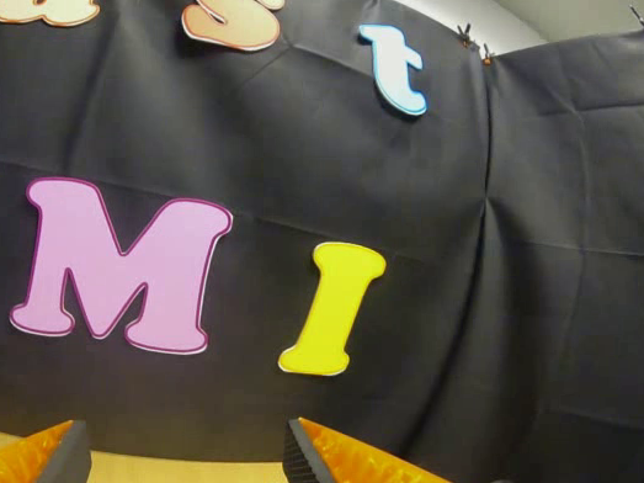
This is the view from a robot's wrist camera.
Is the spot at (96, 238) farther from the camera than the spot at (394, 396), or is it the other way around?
the spot at (394, 396)

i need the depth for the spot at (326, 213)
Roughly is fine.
approximately 784 mm

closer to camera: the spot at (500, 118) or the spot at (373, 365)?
the spot at (373, 365)

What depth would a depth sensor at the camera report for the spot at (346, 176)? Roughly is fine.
approximately 807 mm

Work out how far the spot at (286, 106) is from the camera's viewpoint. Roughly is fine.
approximately 741 mm

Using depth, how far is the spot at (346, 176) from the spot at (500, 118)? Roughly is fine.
approximately 640 mm

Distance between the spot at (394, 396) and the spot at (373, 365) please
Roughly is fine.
approximately 135 mm

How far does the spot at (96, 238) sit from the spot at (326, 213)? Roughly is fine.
approximately 437 mm

